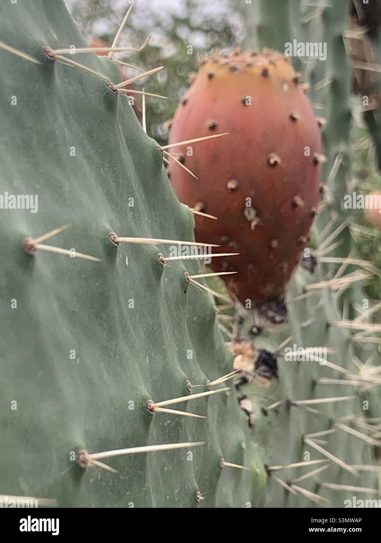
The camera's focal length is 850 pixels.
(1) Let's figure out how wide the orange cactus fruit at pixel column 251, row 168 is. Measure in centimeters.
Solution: 4.6 cm
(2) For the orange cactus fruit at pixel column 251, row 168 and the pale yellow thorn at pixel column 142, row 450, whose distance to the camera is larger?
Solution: The orange cactus fruit
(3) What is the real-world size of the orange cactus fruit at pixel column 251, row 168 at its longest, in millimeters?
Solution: 79 mm
